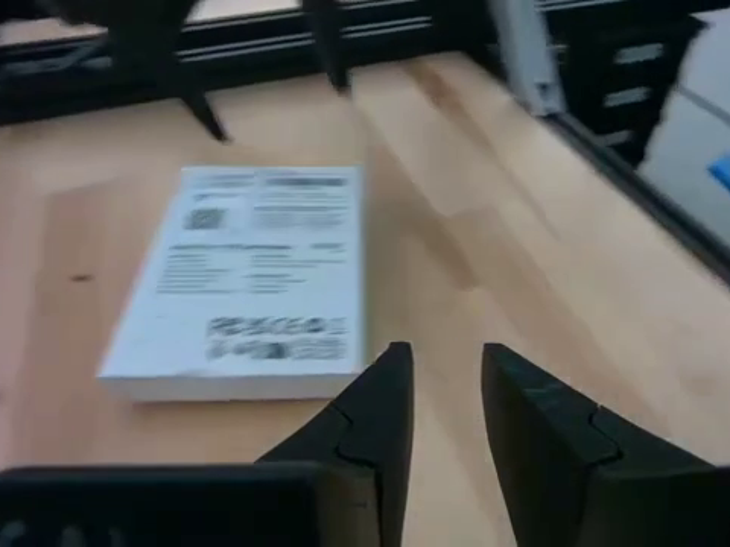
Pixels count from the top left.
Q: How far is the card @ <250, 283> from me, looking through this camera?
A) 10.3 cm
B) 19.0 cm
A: B
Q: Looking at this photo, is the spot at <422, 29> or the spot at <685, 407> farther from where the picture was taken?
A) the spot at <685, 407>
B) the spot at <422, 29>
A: B
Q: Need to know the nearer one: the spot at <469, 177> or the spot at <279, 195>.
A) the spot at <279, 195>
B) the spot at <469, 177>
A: A
